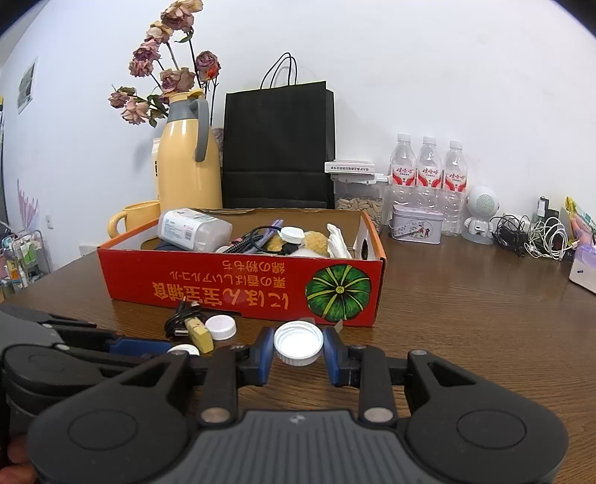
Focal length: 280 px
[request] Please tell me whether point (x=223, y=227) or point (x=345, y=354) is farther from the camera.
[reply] point (x=223, y=227)
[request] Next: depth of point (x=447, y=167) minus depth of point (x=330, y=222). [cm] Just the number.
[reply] 9.0
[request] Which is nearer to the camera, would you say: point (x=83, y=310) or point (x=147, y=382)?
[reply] point (x=147, y=382)
